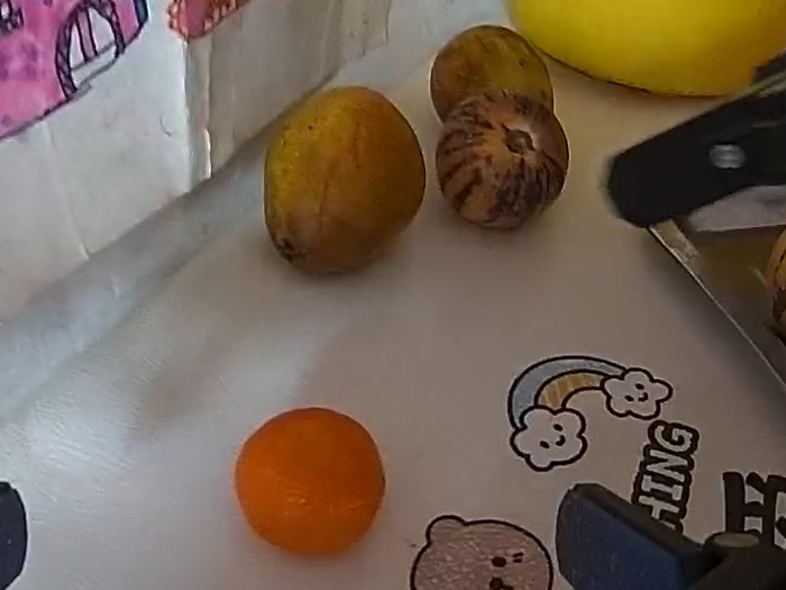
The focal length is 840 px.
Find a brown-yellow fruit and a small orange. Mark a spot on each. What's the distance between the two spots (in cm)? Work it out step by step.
Brown-yellow fruit: pixel (341, 165), depth ≈ 25.6 cm
Small orange: pixel (311, 470), depth ≈ 17.5 cm
Offset in the image plane ≈ 7.8 cm
Depth offset = 25.6 - 17.5 = 8.1 cm
Straight-line distance = √(offset in the image plane² + depth offset²) = √(7.8² + 8.1²) = 11.2 cm
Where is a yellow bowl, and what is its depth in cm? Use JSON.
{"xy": [641, 8], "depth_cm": 36.3}
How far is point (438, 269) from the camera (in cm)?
27.9
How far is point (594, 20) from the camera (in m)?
0.38
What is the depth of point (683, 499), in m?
0.19
